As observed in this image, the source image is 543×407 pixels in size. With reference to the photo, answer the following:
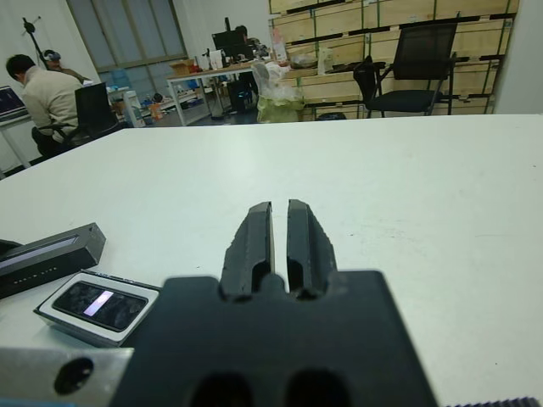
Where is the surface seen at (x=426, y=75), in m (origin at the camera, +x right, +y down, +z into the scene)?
(1.045, -1.016, 1.789)

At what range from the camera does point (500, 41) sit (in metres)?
1.722

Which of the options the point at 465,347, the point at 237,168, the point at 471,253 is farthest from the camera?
the point at 237,168

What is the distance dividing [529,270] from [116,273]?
1.193 feet

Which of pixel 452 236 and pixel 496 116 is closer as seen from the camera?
pixel 452 236

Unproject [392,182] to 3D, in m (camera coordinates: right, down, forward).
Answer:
(0.144, -0.045, 0.323)

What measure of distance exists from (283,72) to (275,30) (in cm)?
58.3

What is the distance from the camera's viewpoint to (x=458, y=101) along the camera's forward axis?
2023mm

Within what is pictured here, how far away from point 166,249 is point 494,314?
0.291 m

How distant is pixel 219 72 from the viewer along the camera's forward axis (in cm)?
299.4

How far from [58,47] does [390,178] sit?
4.545 metres

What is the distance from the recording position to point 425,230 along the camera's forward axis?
0.243 metres

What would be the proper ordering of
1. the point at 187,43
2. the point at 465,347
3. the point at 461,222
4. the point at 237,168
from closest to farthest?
the point at 465,347 < the point at 461,222 < the point at 237,168 < the point at 187,43

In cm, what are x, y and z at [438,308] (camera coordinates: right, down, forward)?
(11.1, 6.4, 17.7)

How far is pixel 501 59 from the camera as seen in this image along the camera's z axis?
176.9 centimetres

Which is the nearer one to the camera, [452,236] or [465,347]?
[465,347]

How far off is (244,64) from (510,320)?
3.615 metres

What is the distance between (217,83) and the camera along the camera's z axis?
375.4 centimetres

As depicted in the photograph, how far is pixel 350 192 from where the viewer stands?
319 millimetres

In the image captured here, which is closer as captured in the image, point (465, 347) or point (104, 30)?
point (465, 347)

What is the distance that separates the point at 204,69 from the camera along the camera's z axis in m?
3.564

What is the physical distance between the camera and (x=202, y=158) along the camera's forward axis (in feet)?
1.650

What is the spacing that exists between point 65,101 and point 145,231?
7.362ft
